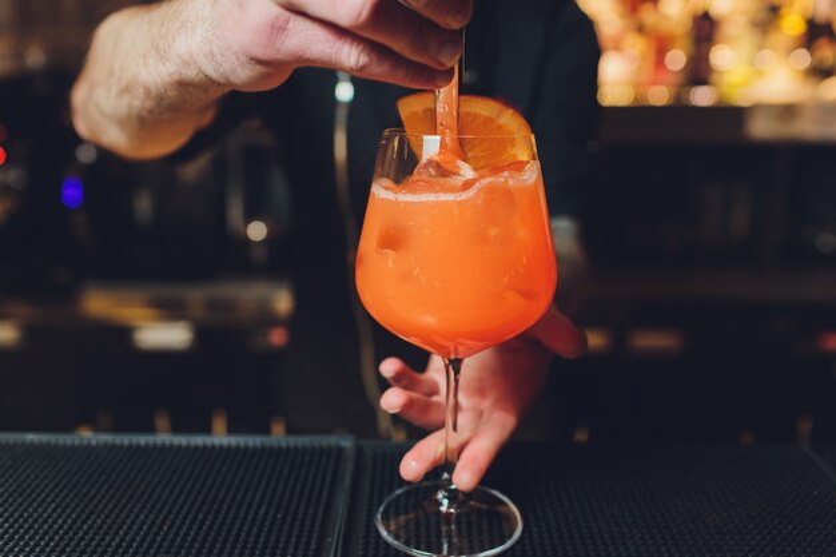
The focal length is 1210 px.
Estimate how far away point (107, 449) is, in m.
0.68
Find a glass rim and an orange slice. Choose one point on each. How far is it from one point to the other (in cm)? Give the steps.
Glass rim: at (458, 136), depth ≈ 58.9 cm
Orange slice: at (473, 128), depth ≈ 61.1 cm
Difference in the image plane ≈ 1.1 cm
Depth difference = 61.1 − 58.9 = 2.2 cm
Straight-line distance = √(difference in the image plane² + depth difference²) = √(1.1² + 2.2²) = 2.5 cm
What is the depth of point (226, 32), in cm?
58.5
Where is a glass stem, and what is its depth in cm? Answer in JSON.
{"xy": [450, 436], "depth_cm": 61.5}
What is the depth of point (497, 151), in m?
0.60
